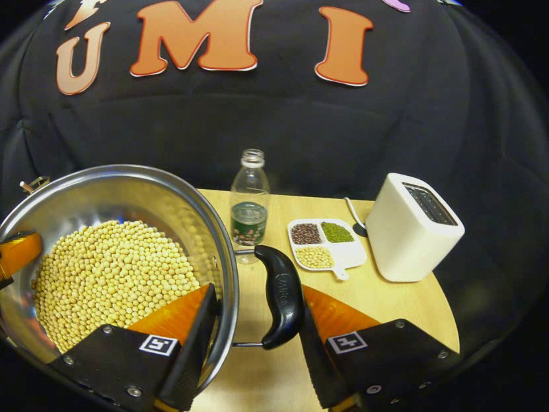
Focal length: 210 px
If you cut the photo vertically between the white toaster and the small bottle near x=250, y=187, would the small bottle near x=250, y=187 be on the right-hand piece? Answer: no
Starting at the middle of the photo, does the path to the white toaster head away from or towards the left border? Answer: away from
